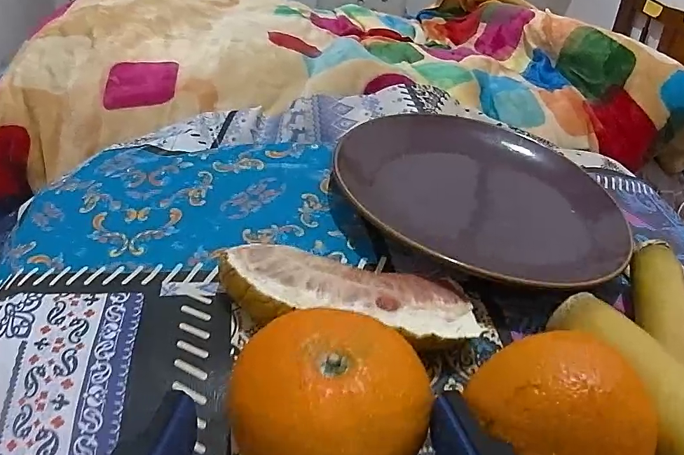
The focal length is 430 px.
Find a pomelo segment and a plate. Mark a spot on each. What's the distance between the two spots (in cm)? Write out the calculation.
Pomelo segment: pixel (270, 280), depth: about 16.9 cm
Plate: pixel (485, 197), depth: about 25.4 cm
Gap across the image: about 13.7 cm
Depth gap = 25.4 - 16.9 = 8.5 cm
Total distance = sqrt(gap across the image^2 + depth gap^2) = sqrt(13.7^2 + 8.5^2) = 16.1 cm
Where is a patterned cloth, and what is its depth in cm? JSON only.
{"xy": [122, 65], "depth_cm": 45.4}
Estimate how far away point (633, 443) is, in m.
0.085
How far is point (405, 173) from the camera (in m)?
0.260
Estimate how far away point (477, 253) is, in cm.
20.8
